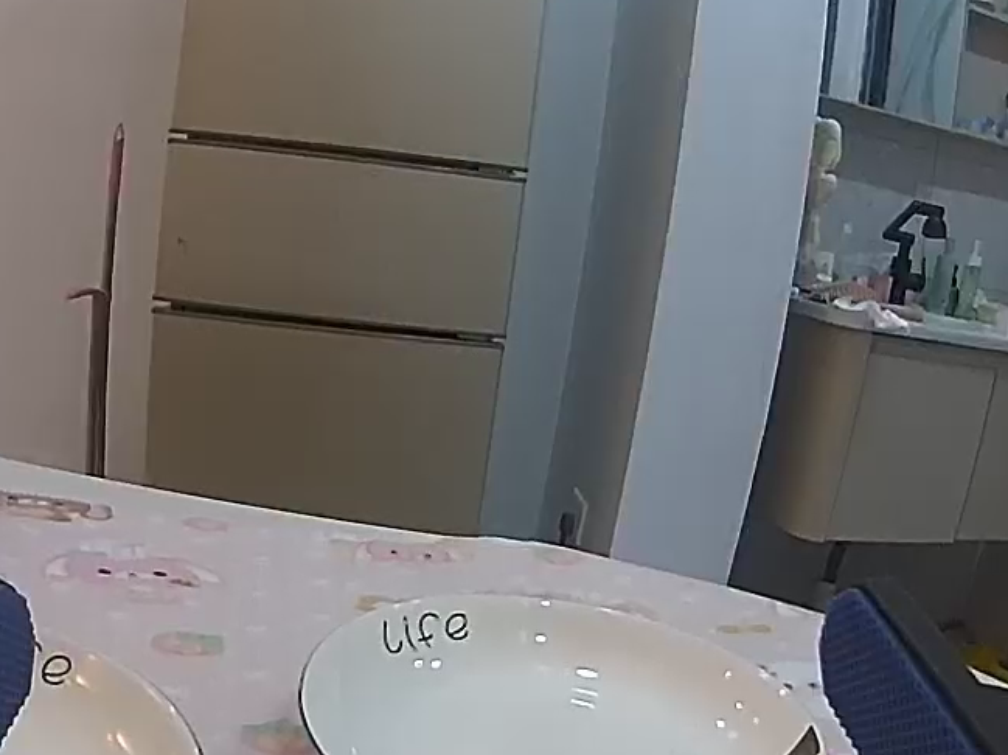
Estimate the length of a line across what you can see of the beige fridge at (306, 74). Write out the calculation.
Real span ~ 50.9 cm
Edge pixels: (183, 59), (531, 103)
Span in the image = sqrt((531 - 183)**2 + (103 - 59)**2) = 351 px
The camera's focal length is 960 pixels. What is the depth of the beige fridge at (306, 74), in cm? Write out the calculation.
Depth = focal length * real span / span in the image = 960 * 50.9 / 351 = 139.2 cm
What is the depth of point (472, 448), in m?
1.426
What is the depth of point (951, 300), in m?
1.966
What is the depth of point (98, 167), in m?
1.785
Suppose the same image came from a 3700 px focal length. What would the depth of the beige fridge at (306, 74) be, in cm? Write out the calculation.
Depth = focal length * real span / span in the image = 3700 * 50.9 / 351 = 536.6 cm
